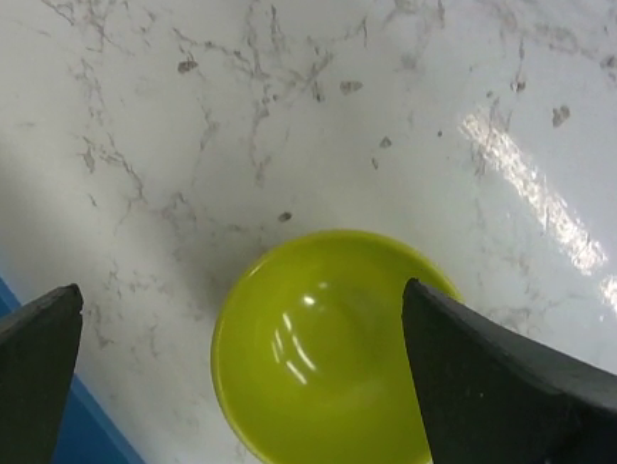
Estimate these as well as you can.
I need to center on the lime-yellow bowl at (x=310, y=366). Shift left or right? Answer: Right
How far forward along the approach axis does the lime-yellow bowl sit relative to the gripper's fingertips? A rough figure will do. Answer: 40mm
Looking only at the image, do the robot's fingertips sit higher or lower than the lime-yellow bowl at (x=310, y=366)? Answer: Higher
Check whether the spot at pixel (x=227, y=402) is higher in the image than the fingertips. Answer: No
